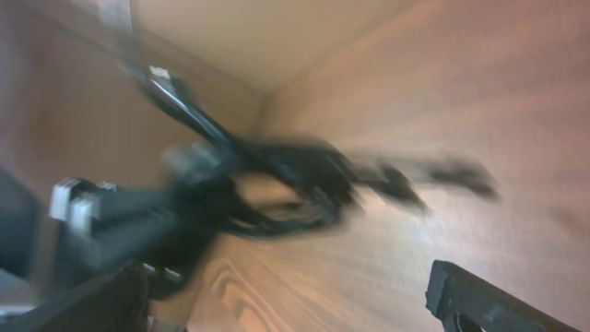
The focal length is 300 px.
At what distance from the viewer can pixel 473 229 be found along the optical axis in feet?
1.001

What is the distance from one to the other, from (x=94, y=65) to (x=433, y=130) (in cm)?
89.6

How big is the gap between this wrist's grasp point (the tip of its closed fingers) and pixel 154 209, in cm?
9.7

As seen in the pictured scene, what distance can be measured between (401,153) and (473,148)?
0.333ft

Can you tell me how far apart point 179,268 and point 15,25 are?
97.5 centimetres

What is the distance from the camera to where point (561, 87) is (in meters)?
0.285

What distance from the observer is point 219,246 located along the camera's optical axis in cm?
89.2

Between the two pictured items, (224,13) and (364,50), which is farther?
(224,13)

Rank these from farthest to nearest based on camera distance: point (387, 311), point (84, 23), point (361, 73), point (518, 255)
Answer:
point (84, 23) > point (361, 73) > point (387, 311) > point (518, 255)

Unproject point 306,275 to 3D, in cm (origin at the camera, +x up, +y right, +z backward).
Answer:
(-18.6, 2.5, -50.4)

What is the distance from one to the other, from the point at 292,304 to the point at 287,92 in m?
0.598

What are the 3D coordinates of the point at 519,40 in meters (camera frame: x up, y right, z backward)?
(0.143, 0.260, -0.338)

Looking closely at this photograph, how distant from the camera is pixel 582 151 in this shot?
254 millimetres

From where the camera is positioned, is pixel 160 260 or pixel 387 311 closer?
pixel 160 260

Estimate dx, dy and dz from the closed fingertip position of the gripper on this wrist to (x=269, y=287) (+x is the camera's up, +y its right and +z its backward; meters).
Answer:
(-0.204, -0.043, -0.490)

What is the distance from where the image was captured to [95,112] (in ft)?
2.724

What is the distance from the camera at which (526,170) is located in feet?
0.931

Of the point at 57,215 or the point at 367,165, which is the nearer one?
the point at 57,215

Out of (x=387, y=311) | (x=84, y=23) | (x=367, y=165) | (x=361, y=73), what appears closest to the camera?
(x=387, y=311)

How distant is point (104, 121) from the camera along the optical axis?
838 mm

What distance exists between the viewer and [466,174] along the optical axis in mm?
334

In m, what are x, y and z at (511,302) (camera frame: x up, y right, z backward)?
(-0.031, 0.049, -0.066)

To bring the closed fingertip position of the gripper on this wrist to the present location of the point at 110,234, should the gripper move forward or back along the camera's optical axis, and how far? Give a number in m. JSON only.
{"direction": "forward", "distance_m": 0.057}

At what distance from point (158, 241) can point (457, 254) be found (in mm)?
293

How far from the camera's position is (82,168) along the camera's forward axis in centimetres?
81.0

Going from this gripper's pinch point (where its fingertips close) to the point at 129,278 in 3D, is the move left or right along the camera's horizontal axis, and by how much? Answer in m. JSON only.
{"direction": "left", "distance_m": 0.046}

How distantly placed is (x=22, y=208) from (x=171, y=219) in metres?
0.067
